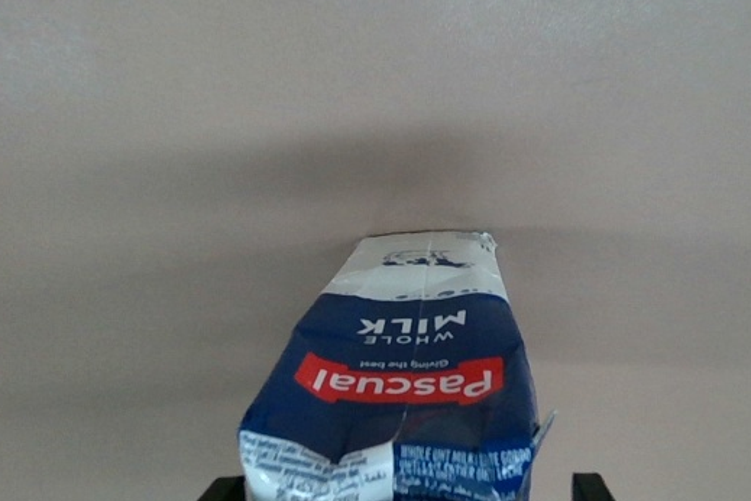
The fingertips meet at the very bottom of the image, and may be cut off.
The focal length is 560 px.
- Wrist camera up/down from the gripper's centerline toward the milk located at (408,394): up
